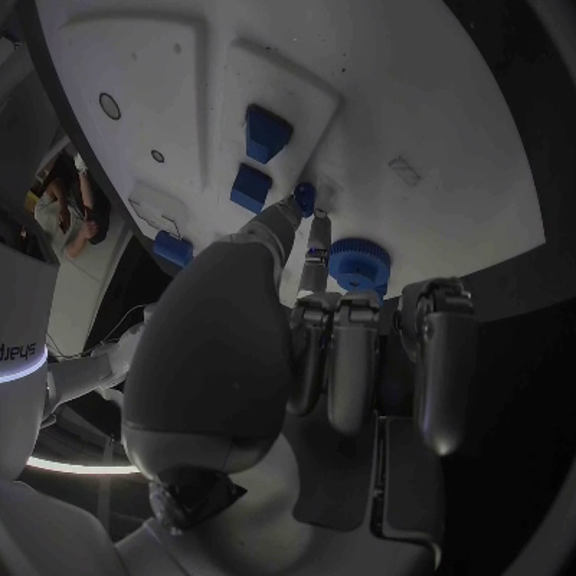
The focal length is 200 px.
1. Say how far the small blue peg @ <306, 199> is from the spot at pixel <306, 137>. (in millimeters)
Approx. 38 mm
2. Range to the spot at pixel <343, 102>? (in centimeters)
Approx. 7.3 cm
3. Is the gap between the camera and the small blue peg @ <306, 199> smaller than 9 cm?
No
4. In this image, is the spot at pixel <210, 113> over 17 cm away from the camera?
No
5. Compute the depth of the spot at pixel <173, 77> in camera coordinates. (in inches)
Approx. 2.6 in
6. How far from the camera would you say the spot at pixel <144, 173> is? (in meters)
Approx. 0.151 m
